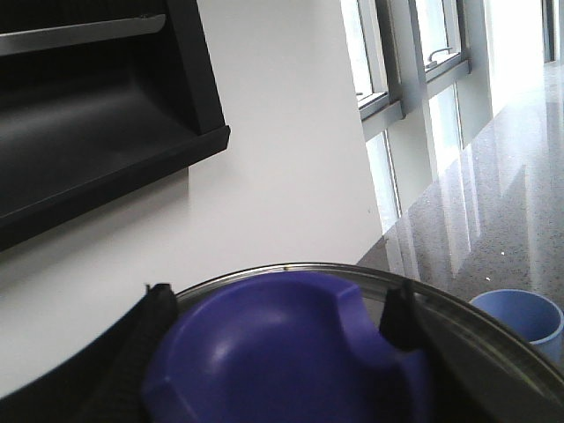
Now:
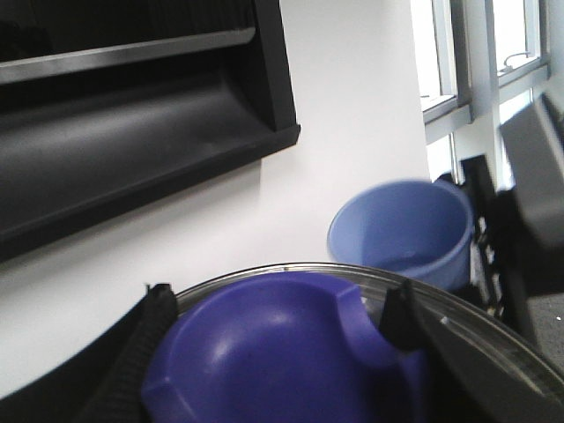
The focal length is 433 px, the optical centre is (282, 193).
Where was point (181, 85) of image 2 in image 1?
[79, 84]
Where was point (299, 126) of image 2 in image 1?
[228, 128]
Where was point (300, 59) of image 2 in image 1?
[224, 53]
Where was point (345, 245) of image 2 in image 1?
hidden
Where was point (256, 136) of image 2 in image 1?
[177, 141]
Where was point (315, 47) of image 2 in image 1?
[241, 39]
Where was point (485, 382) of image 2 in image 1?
on the gripper
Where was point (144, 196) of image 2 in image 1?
[33, 225]
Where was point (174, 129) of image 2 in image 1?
[72, 138]
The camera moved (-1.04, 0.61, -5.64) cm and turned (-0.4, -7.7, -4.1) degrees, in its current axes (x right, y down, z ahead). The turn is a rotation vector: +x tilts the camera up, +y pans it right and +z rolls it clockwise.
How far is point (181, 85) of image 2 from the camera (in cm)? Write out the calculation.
Same point in image 1: (79, 84)
Lens distortion: small
Corrected for the turn = (79, 84) rotated by (0.4, 7.7, 4.1) degrees = (154, 75)
Disparity in x = 154 - 181 = -27 px
Pixels from centre = 154 - 282 = -128 px
Depth = (focal length * move right - pixels from centre * move ahead) / disparity = (433 * (-1.04) - (-128) * (-5.64)) / (-27) = (-450.32 - 721.92) / (-27) = -1172.24 / (-27) = 43.4 cm
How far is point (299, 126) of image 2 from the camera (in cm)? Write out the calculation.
Same point in image 1: (228, 128)
Lens distortion: small
Corrected for the turn = (228, 128) rotated by (0.4, 7.7, 4.1) degrees = (291, 124)
Disparity in x = 291 - 299 = -8 px, too small to triangulate
Depth by eye ~ 48.3 cm
